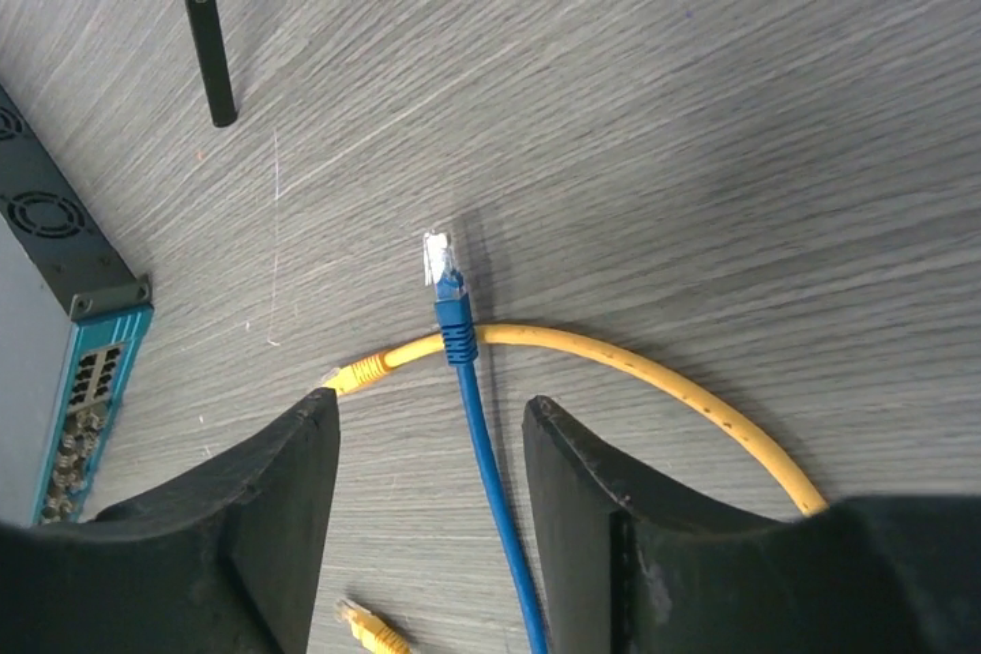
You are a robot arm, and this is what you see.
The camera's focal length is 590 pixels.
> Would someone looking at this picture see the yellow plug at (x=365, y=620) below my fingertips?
Yes.
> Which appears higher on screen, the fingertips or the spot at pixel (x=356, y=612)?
In the shot, the fingertips appear higher than the spot at pixel (x=356, y=612).
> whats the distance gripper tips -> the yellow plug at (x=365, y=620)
17.6 centimeters from the fingertips.
